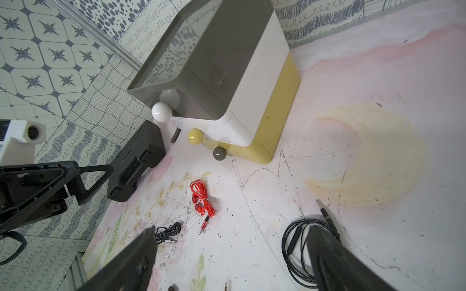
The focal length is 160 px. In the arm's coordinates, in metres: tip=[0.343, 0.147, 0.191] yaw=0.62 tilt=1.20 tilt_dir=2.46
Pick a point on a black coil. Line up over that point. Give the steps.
Black coil: pixel (297, 251)
Spot straight below the gripper: (307, 258)
Error right in the image ≈ -0.011 m
Error up in the image ≈ 0.007 m
Image right, in the arm's axes = (cos(yaw), sin(yaw)) = (cos(0.62), sin(0.62)) = (0.814, 0.581)
Image up, in the arm's axes = (-sin(yaw), cos(yaw)) = (-0.581, 0.814)
Move = error right × image right + error up × image up = -0.011 × (0.814, 0.581) + 0.007 × (-0.581, 0.814) = (-0.013, -0.001) m
Target = tip + move = (0.343, 0.147) + (-0.013, -0.001) = (0.330, 0.146) m
Distance to move = √((-0.013)² + (-0.001)²) = 0.013 m
Lined up already (within 0.02 m)? 0.013 < 0.02, so yes
